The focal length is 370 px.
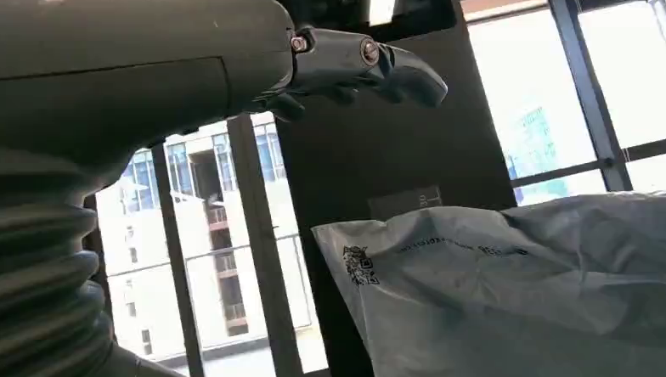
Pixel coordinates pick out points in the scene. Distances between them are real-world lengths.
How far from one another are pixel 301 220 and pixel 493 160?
9.4 centimetres

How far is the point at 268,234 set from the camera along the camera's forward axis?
1.741 metres

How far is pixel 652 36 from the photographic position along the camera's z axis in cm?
171.5

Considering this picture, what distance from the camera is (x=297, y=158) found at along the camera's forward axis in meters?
0.179

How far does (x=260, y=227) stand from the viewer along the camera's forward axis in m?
1.732

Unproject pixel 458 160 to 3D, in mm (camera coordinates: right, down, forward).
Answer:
(58, -13, 167)

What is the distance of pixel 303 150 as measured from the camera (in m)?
0.179

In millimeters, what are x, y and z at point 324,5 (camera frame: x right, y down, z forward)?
(-5, -96, 191)

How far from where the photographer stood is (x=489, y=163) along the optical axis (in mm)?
165

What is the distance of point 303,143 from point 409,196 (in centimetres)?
5.7

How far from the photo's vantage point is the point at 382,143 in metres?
0.172

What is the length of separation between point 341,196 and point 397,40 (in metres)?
0.084

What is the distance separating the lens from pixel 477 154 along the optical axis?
0.166 meters

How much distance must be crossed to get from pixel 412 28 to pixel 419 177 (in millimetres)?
76
